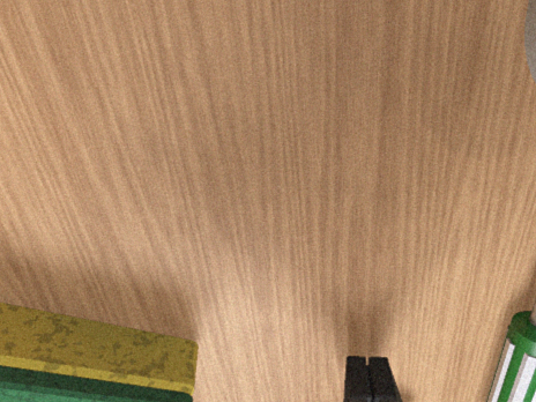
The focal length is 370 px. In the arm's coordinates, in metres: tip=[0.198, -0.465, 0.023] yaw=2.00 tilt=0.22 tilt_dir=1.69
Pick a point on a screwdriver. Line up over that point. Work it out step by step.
Screwdriver: pixel (535, 326)
Going straight down, the gripper lands at: (359, 357)
Offset right in the picture: about 0.066 m
Offset up in the picture: about 0.016 m
Picture right, in the arm's axes = (cos(yaw), sin(yaw)) = (cos(2.00), sin(2.00)) = (-0.416, 0.909)
Picture up, in the arm's axes = (-sin(yaw), cos(yaw)) = (-0.909, -0.416)
Move = offset right * picture right + offset up * picture up = 0.066 * (-0.416, 0.909) + 0.016 * (-0.909, -0.416) = (-0.042, 0.053) m
New position = tip + move = (0.198, -0.465) + (-0.042, 0.053) = (0.156, -0.412) m
Length of the move = sqrt((-0.042)^2 + 0.053^2) = 0.068 m
Lined up already (within 0.02 m)? 0.068 >= 0.02, so no
